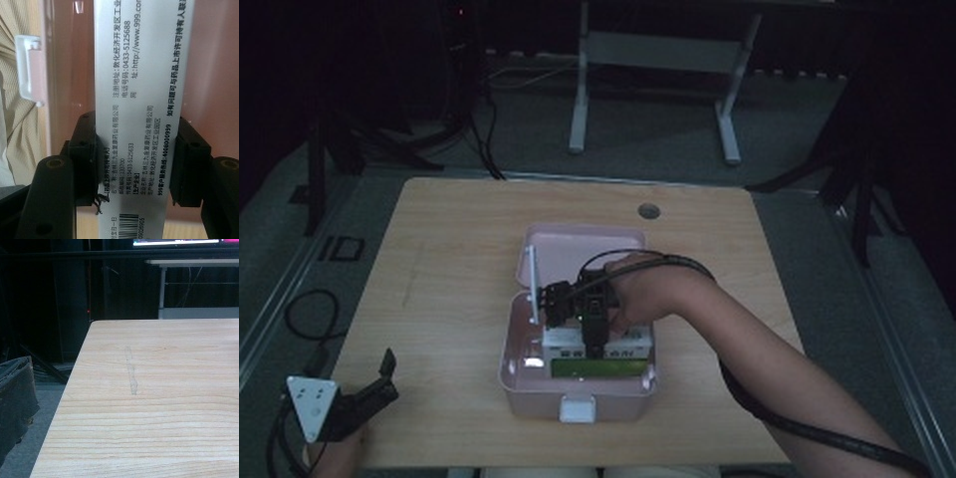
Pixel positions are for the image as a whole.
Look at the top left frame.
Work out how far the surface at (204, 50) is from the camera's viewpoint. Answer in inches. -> Its depth is about 9.3 in.
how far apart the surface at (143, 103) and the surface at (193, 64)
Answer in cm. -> My estimate is 18.9 cm.
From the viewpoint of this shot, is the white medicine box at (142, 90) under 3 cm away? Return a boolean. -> False
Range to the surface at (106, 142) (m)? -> Around 0.084 m.
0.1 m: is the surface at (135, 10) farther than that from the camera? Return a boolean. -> False
